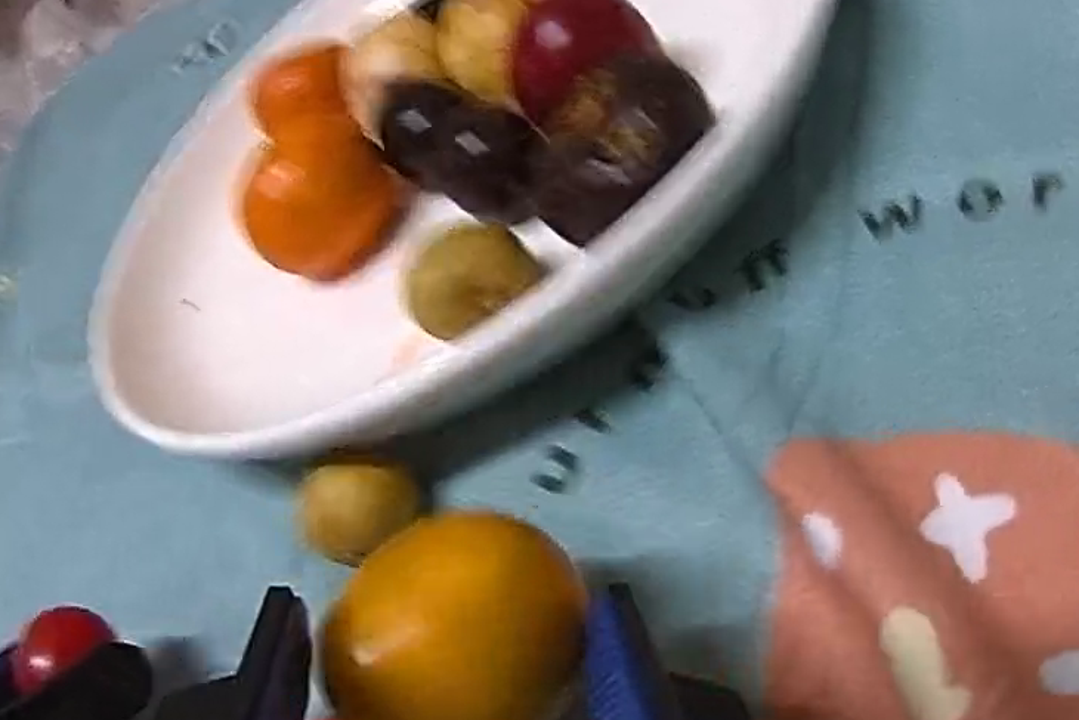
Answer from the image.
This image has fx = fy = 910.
With the gripper opened to 1 in, will the yellow-orange tomato at (x=322, y=194) fit between the fingers?
Answer:
Nope.
Depth to the red fruit at (x=578, y=28), please. Roughly is fine.
Answer:
About 8 in.
How far does the camera sit from the yellow-orange tomato at (x=322, y=194)? Roughly is fine.
Answer:
About 10 in.
I need to know which of the yellow fruit at (x=454, y=642) and the white plate at (x=216, y=355) is farther from the camera.
Answer:
The white plate.
